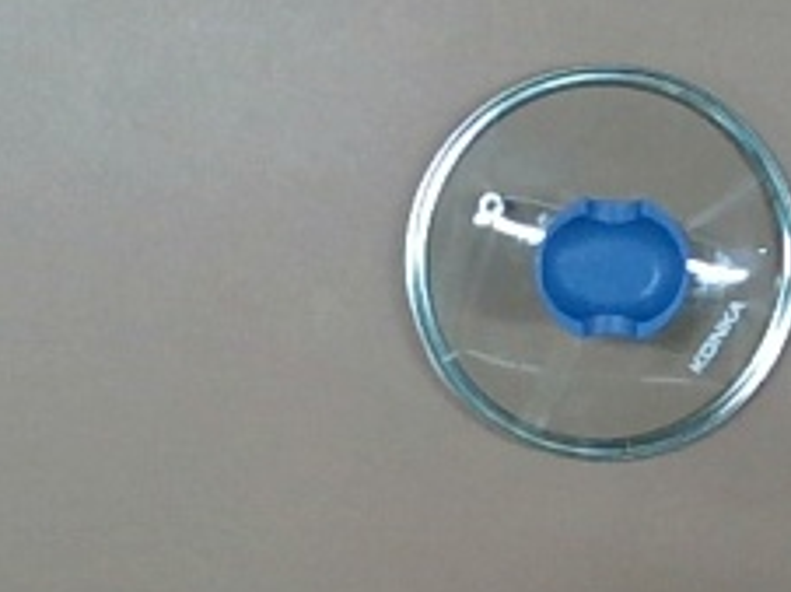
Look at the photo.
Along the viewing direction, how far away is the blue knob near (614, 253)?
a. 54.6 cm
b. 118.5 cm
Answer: a.
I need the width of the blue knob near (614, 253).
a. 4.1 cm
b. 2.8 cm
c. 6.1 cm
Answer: c.
